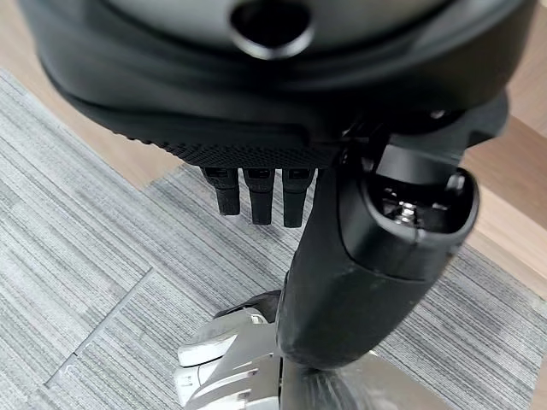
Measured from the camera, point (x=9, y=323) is 19.3 in away.
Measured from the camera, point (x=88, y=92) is 2.1 in away.
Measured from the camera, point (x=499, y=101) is 2.0 in away.
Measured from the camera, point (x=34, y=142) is 23.3 in away.
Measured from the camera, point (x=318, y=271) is 2.6 in away.
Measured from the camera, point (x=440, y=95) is 1.9 in away.
